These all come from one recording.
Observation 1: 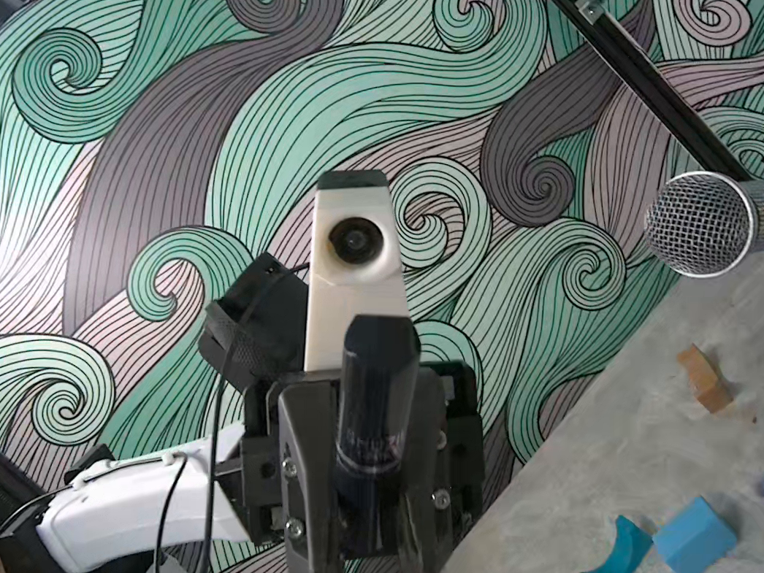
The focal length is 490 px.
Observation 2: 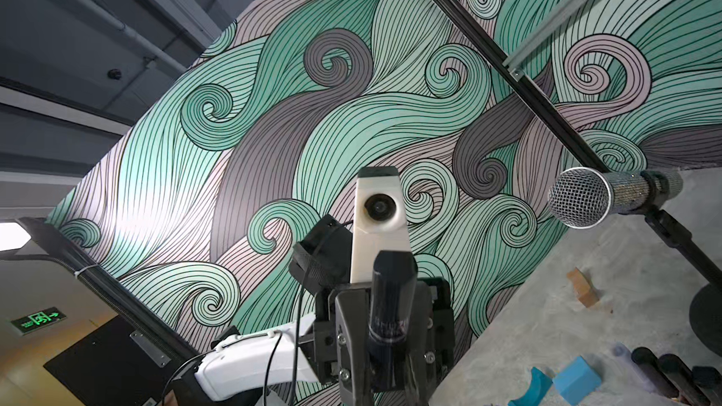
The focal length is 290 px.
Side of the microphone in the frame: right.
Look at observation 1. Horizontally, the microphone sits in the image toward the right.
